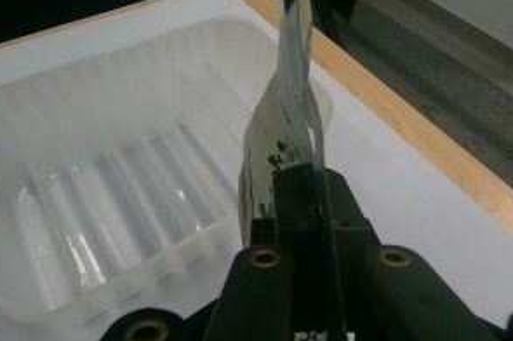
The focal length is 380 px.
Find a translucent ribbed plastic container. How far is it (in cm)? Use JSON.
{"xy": [82, 160], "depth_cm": 31.3}
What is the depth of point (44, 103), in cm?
26.5
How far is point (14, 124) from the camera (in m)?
0.261
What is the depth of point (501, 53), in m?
1.496
